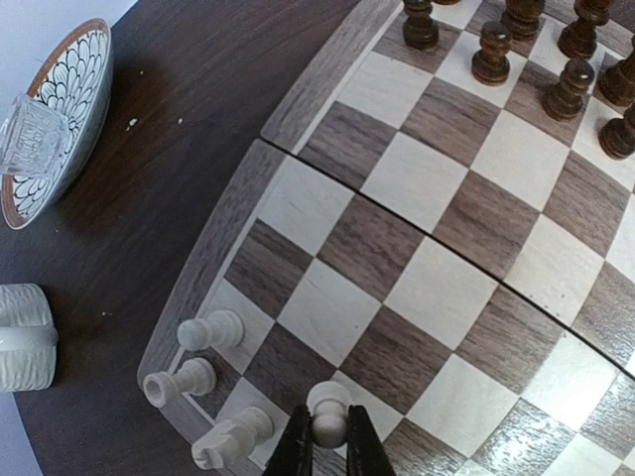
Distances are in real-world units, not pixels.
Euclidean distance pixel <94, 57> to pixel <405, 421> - 372 mm
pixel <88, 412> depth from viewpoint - 200 mm
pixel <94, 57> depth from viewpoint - 231 mm
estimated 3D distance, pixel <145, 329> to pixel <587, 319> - 226 mm
